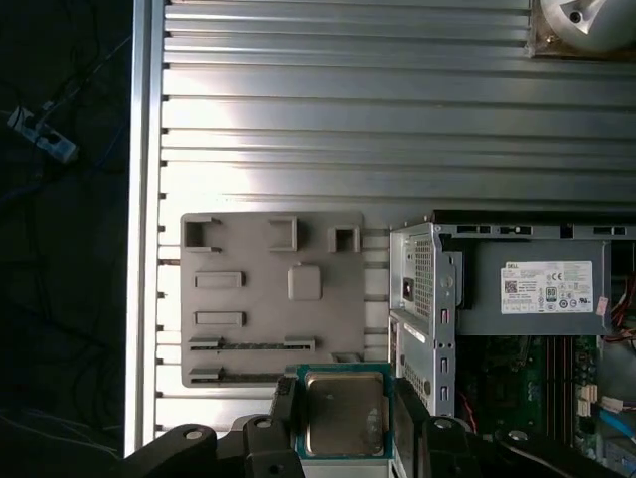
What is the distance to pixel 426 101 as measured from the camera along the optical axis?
0.493 meters

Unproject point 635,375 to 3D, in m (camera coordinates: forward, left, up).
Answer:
(0.482, -0.390, -0.167)

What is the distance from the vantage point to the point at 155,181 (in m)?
0.482

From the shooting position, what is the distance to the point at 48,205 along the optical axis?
1.308m

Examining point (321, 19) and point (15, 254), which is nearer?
point (321, 19)

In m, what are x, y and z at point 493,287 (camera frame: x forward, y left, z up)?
(0.326, -0.144, -0.040)

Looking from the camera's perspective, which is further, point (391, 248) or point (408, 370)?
point (391, 248)

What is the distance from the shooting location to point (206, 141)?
19.17 inches

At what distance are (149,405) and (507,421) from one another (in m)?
0.431

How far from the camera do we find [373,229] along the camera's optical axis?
48.5 cm

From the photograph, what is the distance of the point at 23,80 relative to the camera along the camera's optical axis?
1327 mm

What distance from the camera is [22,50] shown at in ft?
4.373

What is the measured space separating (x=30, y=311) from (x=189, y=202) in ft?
3.848

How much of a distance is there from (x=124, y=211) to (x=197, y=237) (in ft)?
3.266

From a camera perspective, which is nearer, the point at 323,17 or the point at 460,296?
the point at 460,296

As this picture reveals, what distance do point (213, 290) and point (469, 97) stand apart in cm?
39.3

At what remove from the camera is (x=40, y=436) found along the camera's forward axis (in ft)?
4.251
